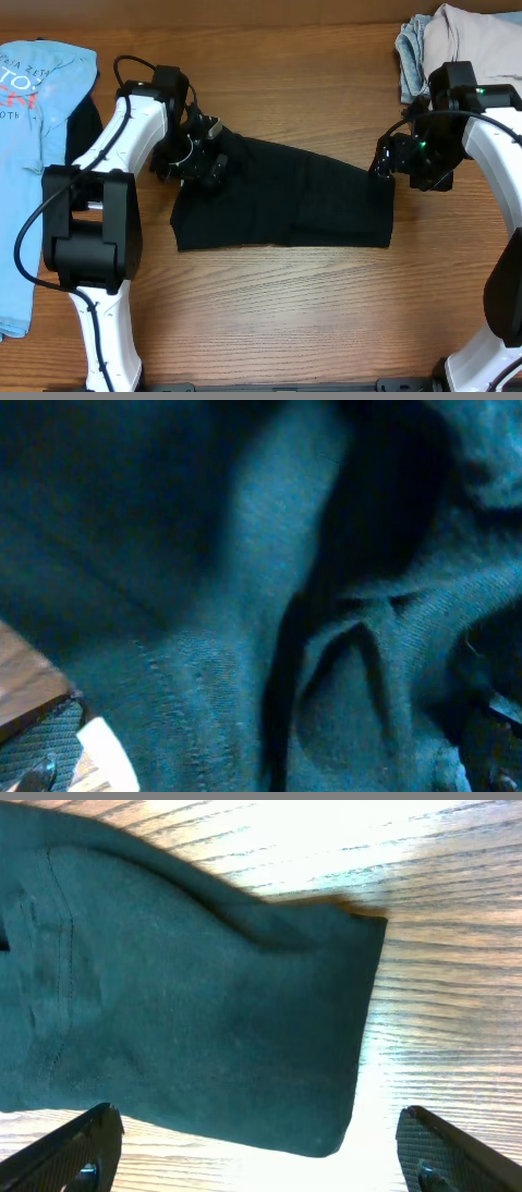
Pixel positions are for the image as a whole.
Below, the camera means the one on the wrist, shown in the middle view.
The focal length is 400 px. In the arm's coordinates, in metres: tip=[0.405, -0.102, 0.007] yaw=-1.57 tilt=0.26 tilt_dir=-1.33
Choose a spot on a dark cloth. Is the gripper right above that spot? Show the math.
Dark cloth: pixel (249, 540)
Going straight down, the gripper lands at: (269, 709)
Gap right in the picture ~ -0.003 m
Gap up in the picture ~ 0.043 m
Picture right, in the arm's axes = (cos(yaw), sin(yaw)) = (cos(-1.57), sin(-1.57)) = (0.001, -1.000)
Picture up, in the arm's axes = (-sin(yaw), cos(yaw)) = (1.000, 0.001)
Move = gap right * picture right + gap up * picture up = -0.003 * (0.001, -1.000) + 0.043 * (1.000, 0.001) = (0.043, 0.003) m
New position = tip + move = (0.405, -0.102) + (0.043, 0.003) = (0.448, -0.099) m
Distance to move = sqrt(0.043**2 + 0.003**2) = 0.043 m
Lined up (within 0.02 m)? 0.043 >= 0.02, so no
